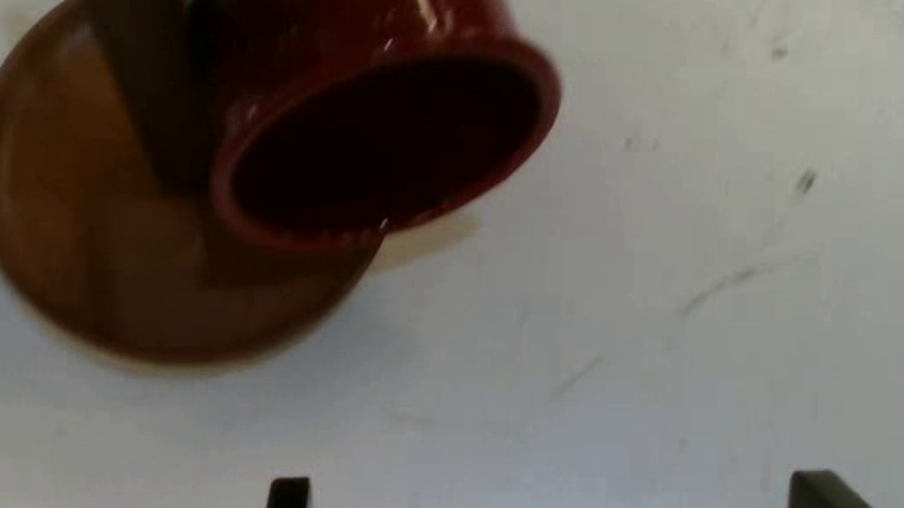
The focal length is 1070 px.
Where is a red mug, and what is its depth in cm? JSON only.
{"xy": [379, 91], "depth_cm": 35.3}
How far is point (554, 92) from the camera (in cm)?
29.4
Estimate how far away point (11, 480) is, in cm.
36.6
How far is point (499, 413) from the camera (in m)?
0.37
